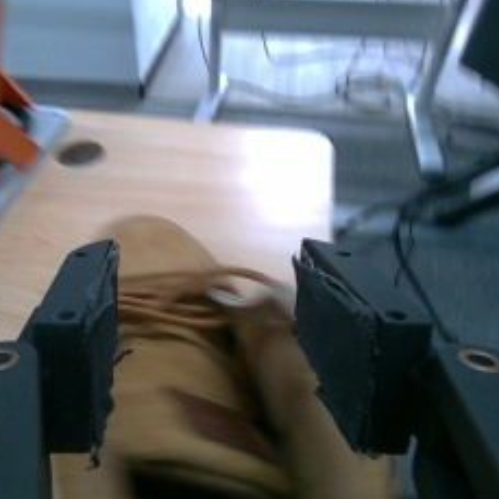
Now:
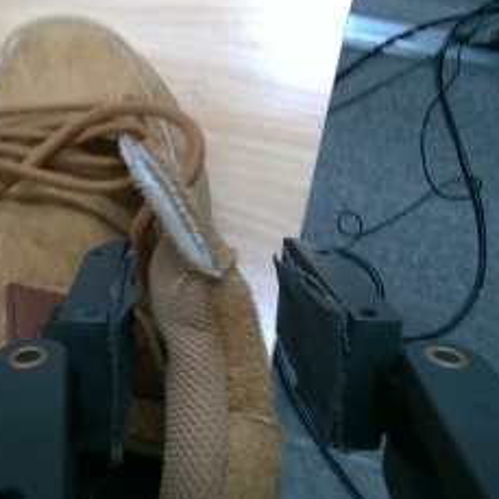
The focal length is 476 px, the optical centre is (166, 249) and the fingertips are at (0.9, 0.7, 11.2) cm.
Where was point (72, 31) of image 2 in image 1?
[152, 225]
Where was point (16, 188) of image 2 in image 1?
[145, 328]
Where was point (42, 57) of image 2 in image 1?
[133, 243]
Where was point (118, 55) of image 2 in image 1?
[186, 239]
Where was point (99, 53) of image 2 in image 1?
[172, 238]
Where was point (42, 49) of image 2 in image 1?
[132, 237]
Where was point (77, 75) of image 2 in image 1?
[160, 253]
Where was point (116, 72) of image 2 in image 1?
[187, 250]
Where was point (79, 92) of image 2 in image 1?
[165, 264]
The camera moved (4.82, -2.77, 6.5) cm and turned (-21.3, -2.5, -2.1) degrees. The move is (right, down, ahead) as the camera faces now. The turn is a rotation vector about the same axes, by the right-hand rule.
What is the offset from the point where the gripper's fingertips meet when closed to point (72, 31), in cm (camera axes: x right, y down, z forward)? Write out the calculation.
Match in image 1: (152, 225)
Lens distortion: small
With the camera's turn undone = (152, 225) rotated by (21.3, 2.5, 2.1) degrees = (177, 35)
Shift in x = 177 − 72 = 105 px
Pixels from centre = 177 − 166 = 11 px
Depth = (focal length × move right − pixels from centre × move ahead) / shift = (476 × 4.82 − 11 × 6.5) / 105 = (2294.32 − 71.5) / 105 = 2222.82 / 105 = 21.2 cm
Right of the camera = (x − centre x) × depth / focal length = (72 − 166) × 21.2 / 476 = -4.2 cm
Down from the camera = (y − centre y) × depth / focal length = (31 − 249) × 21.2 / 476 = -9.7 cm
From the fingertips = (right, down, depth) − fingertips = (-4.2, -9.7, 21.2) − (0.9, 0.7, 11.2) = (-5.1, -10.4, 10.0) cm
Would the fingertips close on that exact spot? no
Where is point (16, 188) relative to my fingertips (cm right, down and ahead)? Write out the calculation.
Match in image 1: (145, 328)
Lens distortion: small
With the camera's turn undone = (145, 328) rotated by (21.3, 2.5, 2.1) degrees = (166, 148)
Shift in x = 166 − 16 = 150 px
Pixels from centre = 166 − 166 = 0 px
Depth = (focal length × move right − pixels from centre × move ahead) / shift = (476 × 4.82 − 0 × 6.5) / 150 = (2294.32 − 0) / 150 = 2294.32 / 150 = 15.3 cm
Right of the camera = (x − centre x) × depth / focal length = (16 − 166) × 15.3 / 476 = -4.8 cm
Down from the camera = (y − centre y) × depth / focal length = (188 − 249) × 15.3 / 476 = -2.0 cm
From the fingertips = (right, down, depth) − fingertips = (-4.8, -2.0, 15.3) − (0.9, 0.7, 11.2) = (-5.7, -2.7, 4.1) cm
Would the fingertips close on that exact spot? no
